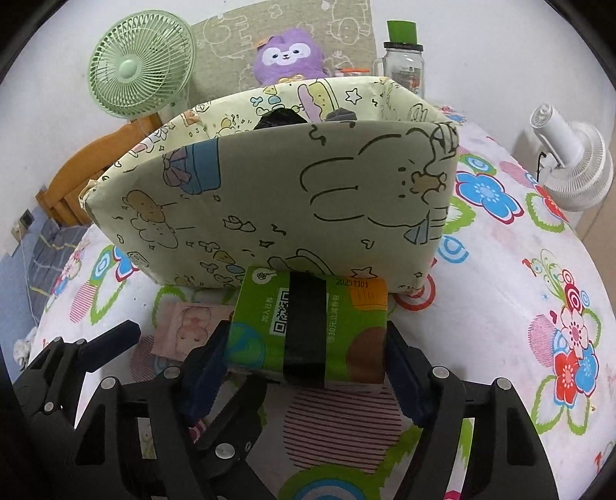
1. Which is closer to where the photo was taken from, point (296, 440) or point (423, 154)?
point (423, 154)
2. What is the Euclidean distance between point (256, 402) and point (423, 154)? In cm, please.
11.7
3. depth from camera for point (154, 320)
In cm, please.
15.1
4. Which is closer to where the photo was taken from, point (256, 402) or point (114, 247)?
point (256, 402)
